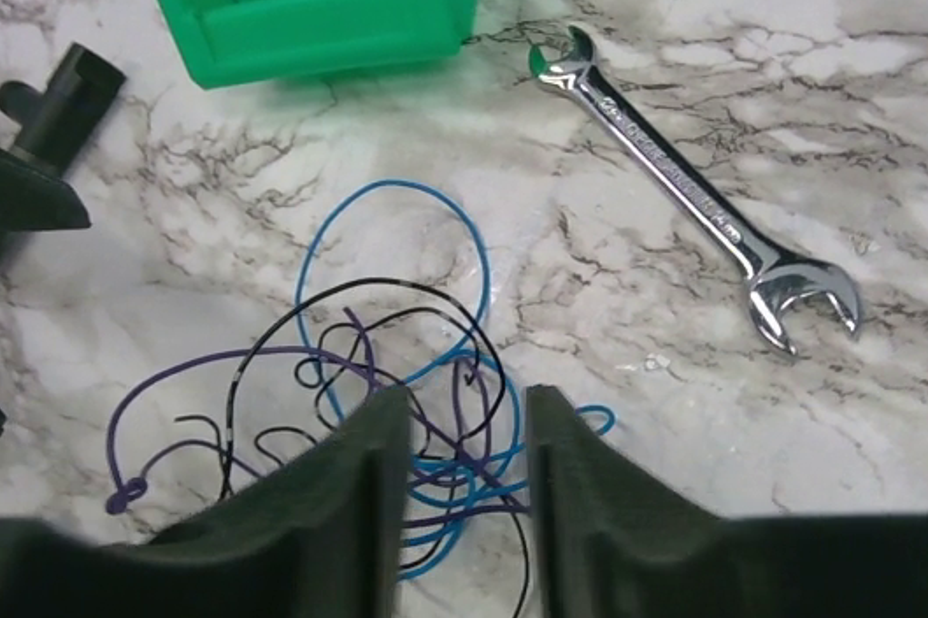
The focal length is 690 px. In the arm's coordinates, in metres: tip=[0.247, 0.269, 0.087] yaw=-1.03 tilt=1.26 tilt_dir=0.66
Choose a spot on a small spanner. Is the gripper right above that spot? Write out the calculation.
Small spanner: pixel (781, 278)
Going straight down, the gripper lands at: (561, 455)
Offset right in the picture: about 0.070 m
Offset up in the picture: about 0.045 m
Picture right, in the arm's axes = (cos(yaw), sin(yaw)) = (cos(-1.03), sin(-1.03)) = (0.515, -0.857)
Picture up, in the arm's axes = (-sin(yaw), cos(yaw)) = (0.857, 0.515)
Move = offset right * picture right + offset up * picture up = 0.070 * (0.515, -0.857) + 0.045 * (0.857, 0.515) = (0.075, -0.037) m
Target = tip + move = (0.247, 0.269) + (0.075, -0.037) = (0.322, 0.232) m
Length of the move = sqrt(0.075^2 + (-0.037)^2) = 0.084 m
Lined up (within 0.02 m)? 0.084 >= 0.02, so no
